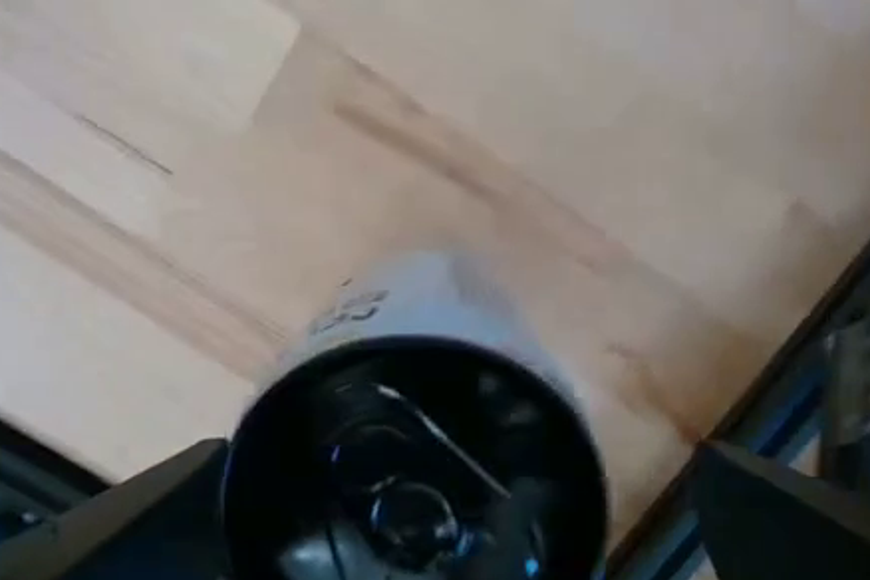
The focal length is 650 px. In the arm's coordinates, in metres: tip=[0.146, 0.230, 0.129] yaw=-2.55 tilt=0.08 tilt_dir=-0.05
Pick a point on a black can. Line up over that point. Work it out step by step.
Black can: at (416, 497)
Going straight down, the gripper lands at: (480, 466)
Error right in the picture ~ -0.009 m
Error up in the picture ~ 0.004 m
Picture right, in the arm's axes = (cos(yaw), sin(yaw)) = (cos(-2.55), sin(-2.55)) = (-0.830, -0.558)
Picture up, in the arm's axes = (-sin(yaw), cos(yaw)) = (0.558, -0.830)
Move = error right * picture right + error up * picture up = -0.009 * (-0.830, -0.558) + 0.004 * (0.558, -0.830) = (0.010, 0.002) m
New position = tip + move = (0.146, 0.230) + (0.010, 0.002) = (0.156, 0.232) m
Distance to move = sqrt(0.010**2 + 0.002**2) = 0.010 m
Lined up before moving (within 0.02 m)? 0.010 < 0.02, so yes
